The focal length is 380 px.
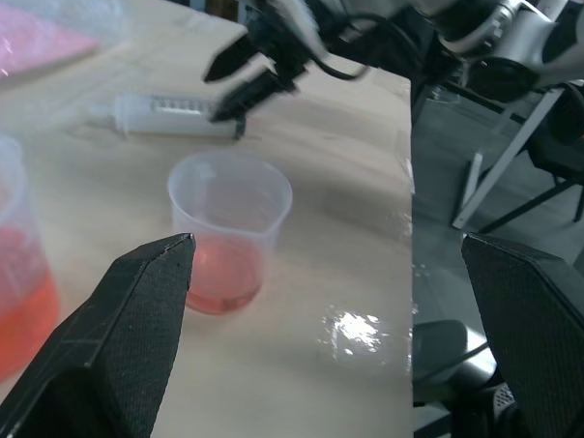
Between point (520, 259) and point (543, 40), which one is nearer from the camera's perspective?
point (520, 259)

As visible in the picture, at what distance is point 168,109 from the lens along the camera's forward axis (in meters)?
0.39

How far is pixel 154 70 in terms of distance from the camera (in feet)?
1.64

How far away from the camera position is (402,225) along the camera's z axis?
15.03 inches

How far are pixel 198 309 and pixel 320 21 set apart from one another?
0.24 meters

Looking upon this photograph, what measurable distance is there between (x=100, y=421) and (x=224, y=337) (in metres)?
0.20

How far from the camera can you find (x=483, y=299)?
0.292 feet

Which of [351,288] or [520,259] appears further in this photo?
[351,288]

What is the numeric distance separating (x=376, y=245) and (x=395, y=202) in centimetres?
7.5

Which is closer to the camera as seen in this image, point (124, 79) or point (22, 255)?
point (22, 255)

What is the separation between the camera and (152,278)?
0.07 metres

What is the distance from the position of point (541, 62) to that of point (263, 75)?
0.24m

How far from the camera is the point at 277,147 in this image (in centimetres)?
42.7

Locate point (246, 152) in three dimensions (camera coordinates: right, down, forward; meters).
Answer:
(-0.048, -0.070, 0.402)

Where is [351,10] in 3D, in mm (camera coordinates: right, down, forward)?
(49, -172, 312)

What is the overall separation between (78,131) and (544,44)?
43.0 cm

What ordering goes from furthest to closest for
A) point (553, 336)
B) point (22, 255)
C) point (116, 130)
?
point (116, 130)
point (22, 255)
point (553, 336)

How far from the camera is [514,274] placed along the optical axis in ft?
0.25

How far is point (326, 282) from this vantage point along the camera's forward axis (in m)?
0.31

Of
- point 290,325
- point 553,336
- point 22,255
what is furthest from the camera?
point 290,325

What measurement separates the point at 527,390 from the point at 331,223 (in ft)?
0.95

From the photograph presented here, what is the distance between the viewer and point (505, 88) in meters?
0.35

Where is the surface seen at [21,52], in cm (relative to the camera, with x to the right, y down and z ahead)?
(-29.6, -18.3, 41.3)
